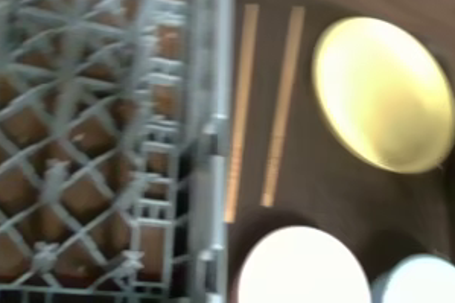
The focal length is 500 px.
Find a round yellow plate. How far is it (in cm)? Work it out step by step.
Pixel: (385, 96)
Endpoints: (347, 21), (422, 170)
Span in the image = √((422 − 347)² + (170 − 21)²) = 167 px
True span ≈ 18.6 cm
Distance = focal length × true span ÷ span in the image = 500 × 18.6 ÷ 167 = 55.7 cm
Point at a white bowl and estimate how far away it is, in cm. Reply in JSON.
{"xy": [300, 300], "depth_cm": 44.4}
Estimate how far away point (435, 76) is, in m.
0.583
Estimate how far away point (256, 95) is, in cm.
49.7
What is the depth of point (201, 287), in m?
0.330
